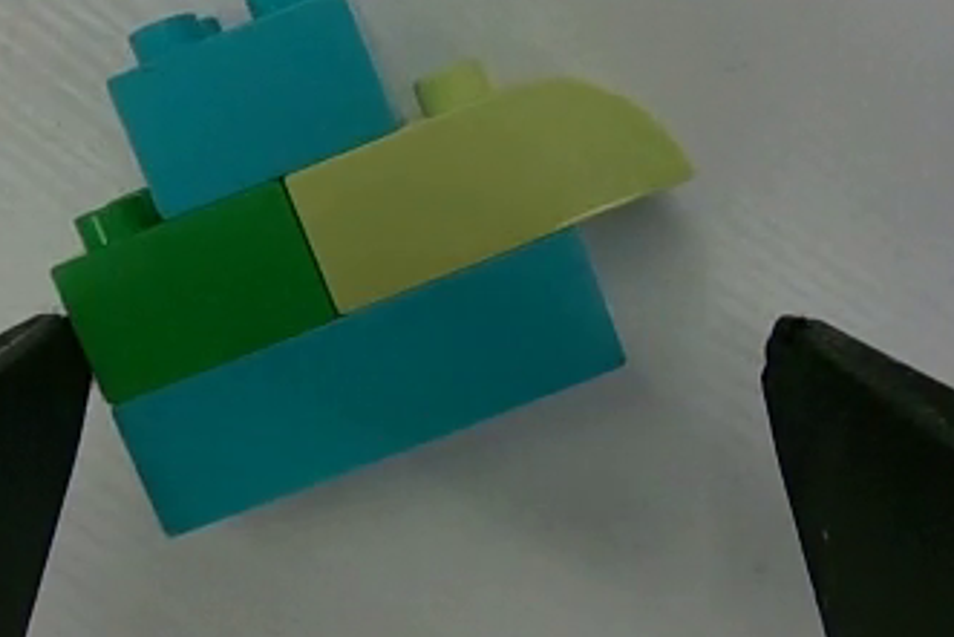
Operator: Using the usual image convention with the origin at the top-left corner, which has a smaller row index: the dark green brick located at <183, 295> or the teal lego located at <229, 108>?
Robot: The teal lego.
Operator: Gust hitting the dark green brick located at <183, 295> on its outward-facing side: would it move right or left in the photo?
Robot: Right.
